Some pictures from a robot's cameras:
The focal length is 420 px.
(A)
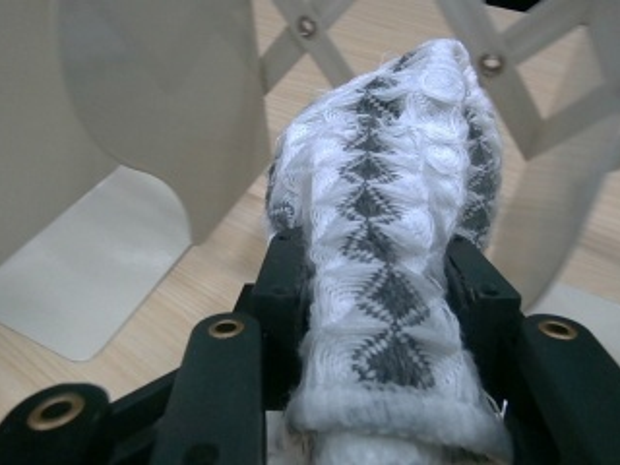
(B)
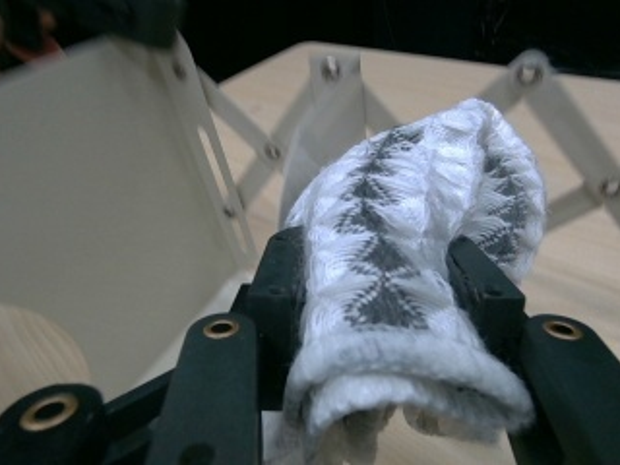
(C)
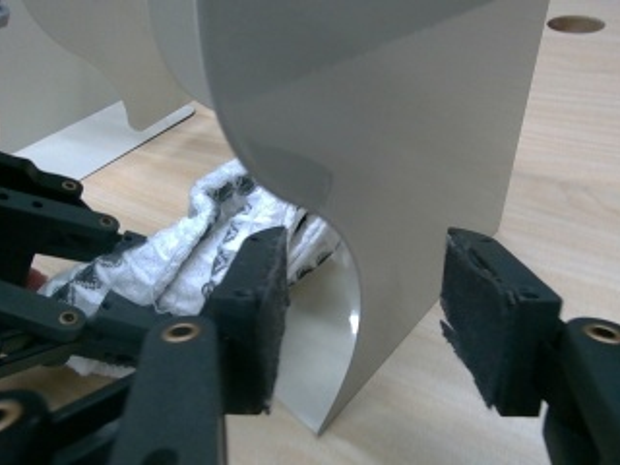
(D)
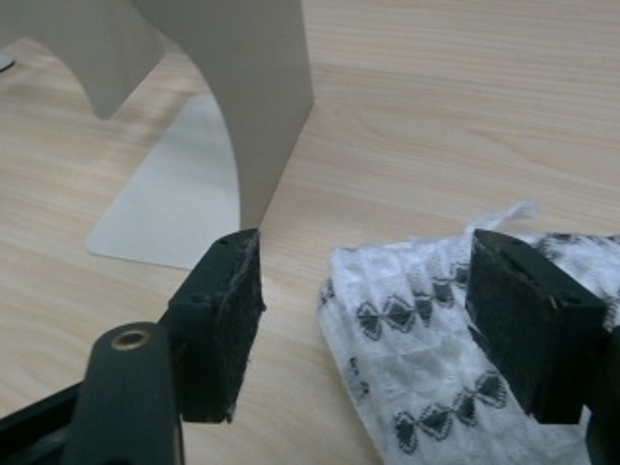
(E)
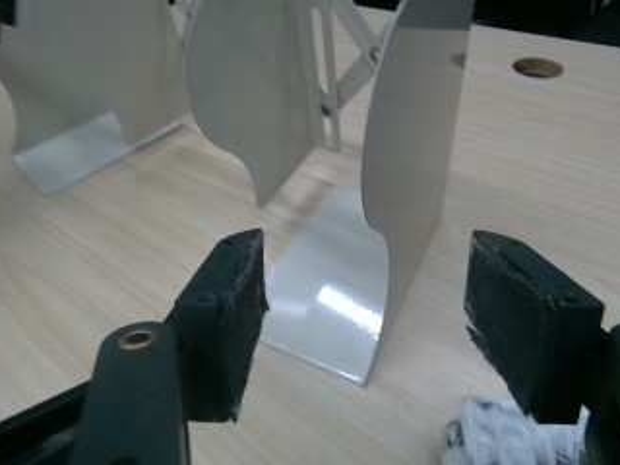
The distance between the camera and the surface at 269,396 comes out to 215 millimeters.
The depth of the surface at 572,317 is 64 millimeters.
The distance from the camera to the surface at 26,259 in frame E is 302 millimeters.
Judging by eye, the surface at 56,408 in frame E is 62 millimeters from the camera.
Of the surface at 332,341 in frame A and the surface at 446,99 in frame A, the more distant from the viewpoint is the surface at 446,99 in frame A.
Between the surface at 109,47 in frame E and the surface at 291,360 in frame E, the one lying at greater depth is the surface at 109,47 in frame E.
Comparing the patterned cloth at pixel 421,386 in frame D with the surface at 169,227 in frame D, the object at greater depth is the surface at 169,227 in frame D.
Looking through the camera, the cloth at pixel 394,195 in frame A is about 86 millimeters away.
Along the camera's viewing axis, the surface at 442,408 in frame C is 155 millimeters out.
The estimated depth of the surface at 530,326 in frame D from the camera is 71 millimeters.
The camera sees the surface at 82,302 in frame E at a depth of 270 millimeters.
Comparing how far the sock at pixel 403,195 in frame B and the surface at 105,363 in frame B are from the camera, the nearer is the sock at pixel 403,195 in frame B.
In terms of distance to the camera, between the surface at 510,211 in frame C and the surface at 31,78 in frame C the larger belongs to the surface at 31,78 in frame C.
